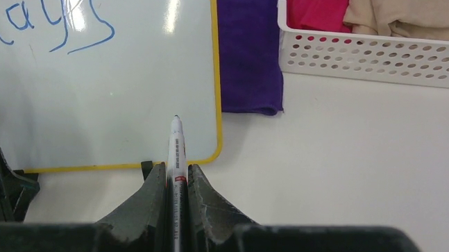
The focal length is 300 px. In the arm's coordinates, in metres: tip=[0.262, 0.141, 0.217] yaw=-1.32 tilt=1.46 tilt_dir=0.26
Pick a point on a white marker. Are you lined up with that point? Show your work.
White marker: at (178, 177)
Spot straight below the gripper: (177, 169)
Offset right in the image ≈ 0.001 m
Offset up in the image ≈ -0.008 m
Image right, in the arm's axes = (cos(yaw), sin(yaw)) = (cos(-1.32), sin(-1.32)) = (0.248, -0.969)
Image up, in the arm's axes = (-sin(yaw), cos(yaw)) = (0.969, 0.248)
Move = offset right × image right + offset up × image up = 0.001 × (0.248, -0.969) + (-0.008) × (0.969, 0.248) = (-0.008, -0.003) m
New position = tip + move = (0.262, 0.141) + (-0.008, -0.003) = (0.254, 0.138) m
Distance to move = √((-0.008)² + (-0.003)²) = 0.009 m
Lined up (within 0.02 m)? 0.009 < 0.02, so yes
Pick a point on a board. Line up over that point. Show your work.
Board: at (97, 93)
Spot straight below the gripper: (177, 169)
Offset right in the image ≈ -0.092 m
Offset up in the image ≈ 0.136 m
Image right, in the arm's axes = (cos(yaw), sin(yaw)) = (cos(-1.32), sin(-1.32)) = (0.248, -0.969)
Image up, in the arm's axes = (-sin(yaw), cos(yaw)) = (0.969, 0.248)
Move = offset right × image right + offset up × image up = -0.092 × (0.248, -0.969) + 0.136 × (0.969, 0.248) = (0.109, 0.123) m
New position = tip + move = (0.262, 0.141) + (0.109, 0.123) = (0.371, 0.264) m
Distance to move = √(0.109² + 0.123²) = 0.164 m
Already lined up (within 0.02 m)? 0.164 ≥ 0.02, so no
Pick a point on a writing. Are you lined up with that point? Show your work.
Writing: at (21, 17)
Spot straight below the gripper: (177, 169)
Offset right in the image ≈ -0.150 m
Offset up in the image ≈ 0.179 m
Image right, in the arm's axes = (cos(yaw), sin(yaw)) = (cos(-1.32), sin(-1.32)) = (0.248, -0.969)
Image up, in the arm's axes = (-sin(yaw), cos(yaw)) = (0.969, 0.248)
Move = offset right × image right + offset up × image up = -0.150 × (0.248, -0.969) + 0.179 × (0.969, 0.248) = (0.136, 0.190) m
New position = tip + move = (0.262, 0.141) + (0.136, 0.190) = (0.398, 0.331) m
Distance to move = √(0.136² + 0.190²) = 0.234 m
Lined up (within 0.02 m)? 0.234 ≥ 0.02, so no
